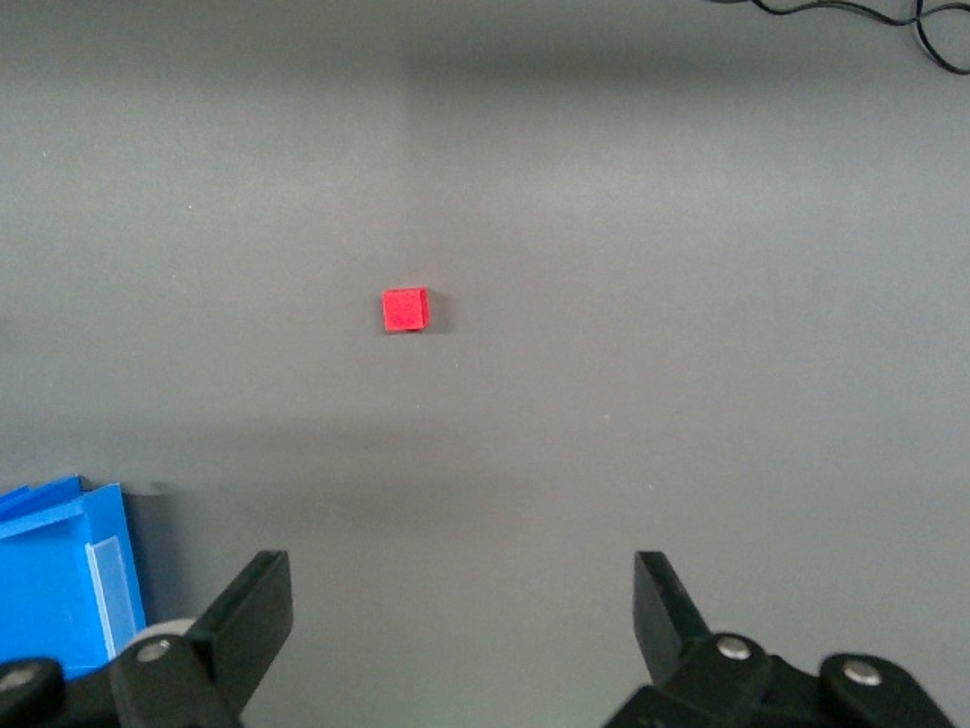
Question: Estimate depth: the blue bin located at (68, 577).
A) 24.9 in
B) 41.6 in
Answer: A

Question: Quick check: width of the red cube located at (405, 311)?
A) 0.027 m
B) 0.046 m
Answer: B

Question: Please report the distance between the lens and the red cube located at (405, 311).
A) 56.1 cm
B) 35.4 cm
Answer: A

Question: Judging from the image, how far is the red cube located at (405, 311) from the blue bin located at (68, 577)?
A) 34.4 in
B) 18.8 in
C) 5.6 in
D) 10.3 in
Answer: B

